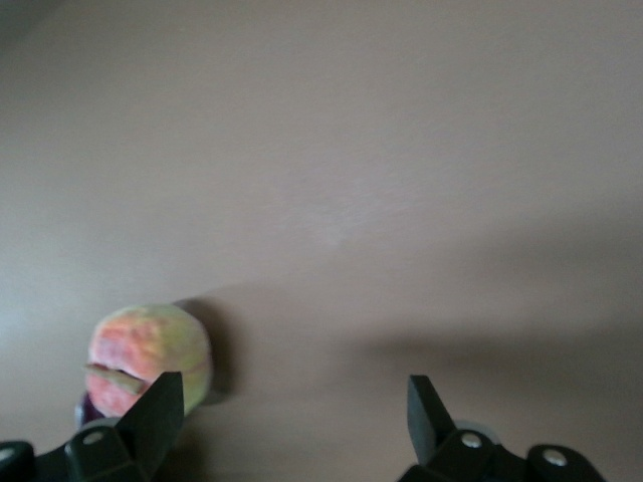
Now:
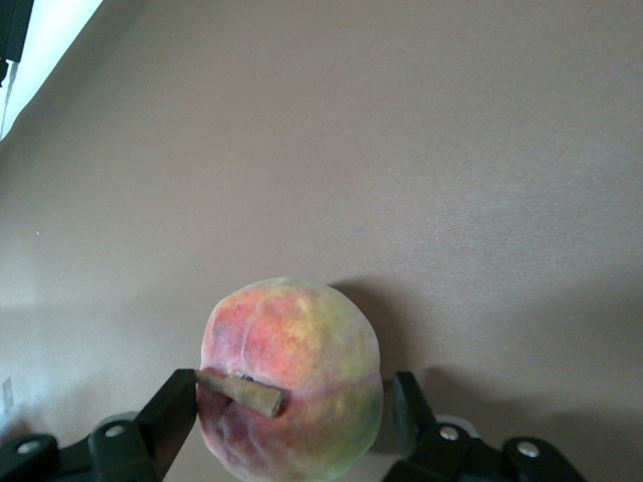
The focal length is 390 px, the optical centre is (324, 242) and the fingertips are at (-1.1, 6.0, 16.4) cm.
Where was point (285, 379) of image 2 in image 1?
[143, 374]
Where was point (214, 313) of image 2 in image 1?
[99, 330]
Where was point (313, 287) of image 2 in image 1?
[165, 316]
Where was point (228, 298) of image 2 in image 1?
[108, 321]
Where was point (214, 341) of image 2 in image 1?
[100, 348]
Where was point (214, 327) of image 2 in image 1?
[100, 340]
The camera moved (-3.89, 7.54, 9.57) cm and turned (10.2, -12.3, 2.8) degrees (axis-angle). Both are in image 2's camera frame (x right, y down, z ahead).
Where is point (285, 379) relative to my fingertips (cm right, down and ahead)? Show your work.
In image 1: (143, 374)
Lens distortion: small
Corrected for the turn = (143, 374) rotated by (-10.2, 12.3, -2.8) degrees = (235, 451)
Shift in y = 451 − 379 = 72 px
Pixels from centre = 451 − 242 = 209 px
Depth = (focal length × move down − pixels from centre × move ahead) / shift = (390 × 7.54 − 209 × 9.57) / 72 = (2940.6 − 2000.13) / 72 = 940.47 / 72 = 13.1 cm
Right of the camera = (x − centre x) × depth / focal length = (285 − 324) × 13.1 / 390 = -1.3 cm
Down from the camera = (y − centre y) × depth / focal length = (379 − 242) × 13.1 / 390 = 4.6 cm
From the fingertips = (right, down, depth) − fingertips = (-1.3, 4.6, 13.1) − (-1.1, 6.0, 16.4) = (-0.2, -1.4, -3.3) cm
Between the fingers? maybe
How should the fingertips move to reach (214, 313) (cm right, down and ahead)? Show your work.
In image 1: (99, 330)
Lens distortion: small
Corrected for the turn = (99, 330) rotated by (-10.2, 12.3, -2.8) degrees = (196, 404)
Shift in y = 404 − 313 = 91 px
Pixels from centre = 404 − 242 = 162 px
Depth = (focal length × move down − pixels from centre × move ahead) / shift = (390 × 7.54 − 162 × 9.57) / 91 = (2940.6 − 1550.34) / 91 = 1390.26 / 91 = 15.3 cm
Right of the camera = (x − centre x) × depth / focal length = (214 − 324) × 15.3 / 390 = -4.3 cm
Down from the camera = (y − centre y) × depth / focal length = (313 − 242) × 15.3 / 390 = 2.8 cm
From the fingertips = (right, down, depth) − fingertips = (-4.3, 2.8, 15.3) − (-1.1, 6.0, 16.4) = (-3.2, -3.2, -1.1) cm
Between the fingers? no
